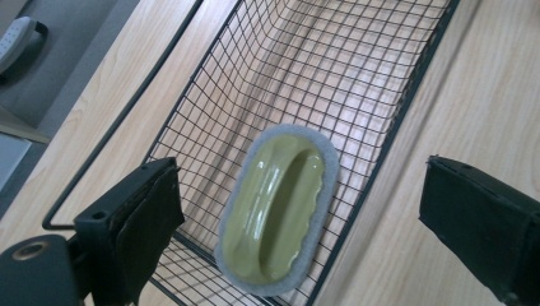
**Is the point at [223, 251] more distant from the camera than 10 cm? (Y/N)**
Y.

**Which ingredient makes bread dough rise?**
Yeast.

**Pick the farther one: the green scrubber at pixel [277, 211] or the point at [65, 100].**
The point at [65, 100].

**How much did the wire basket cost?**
I can't tell its price from the photo.

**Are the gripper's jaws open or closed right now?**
They're open.

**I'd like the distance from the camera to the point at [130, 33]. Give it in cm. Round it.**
36 cm.

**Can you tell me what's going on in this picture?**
A gripper with two dark fingers is positioned over a black wire basket on a light wood surface, with a green-handled scrubber lying in the basket.

